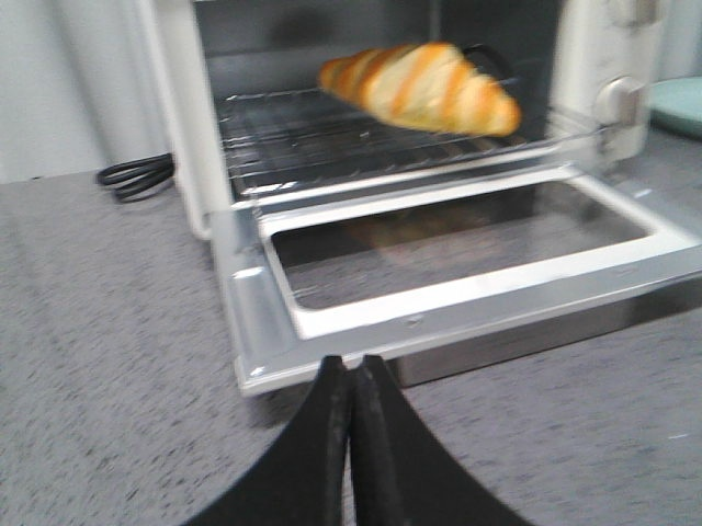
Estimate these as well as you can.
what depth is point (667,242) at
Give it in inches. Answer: 12 inches
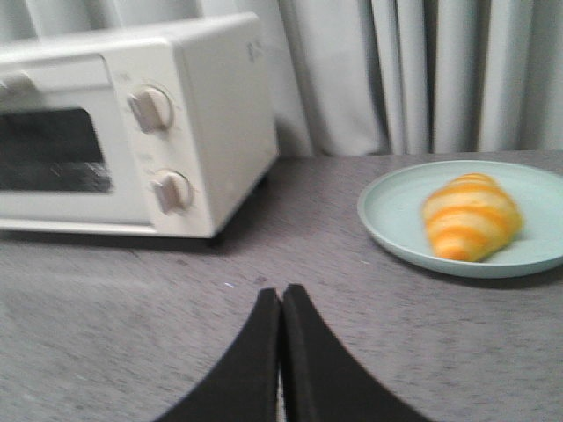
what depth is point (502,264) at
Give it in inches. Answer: 12 inches
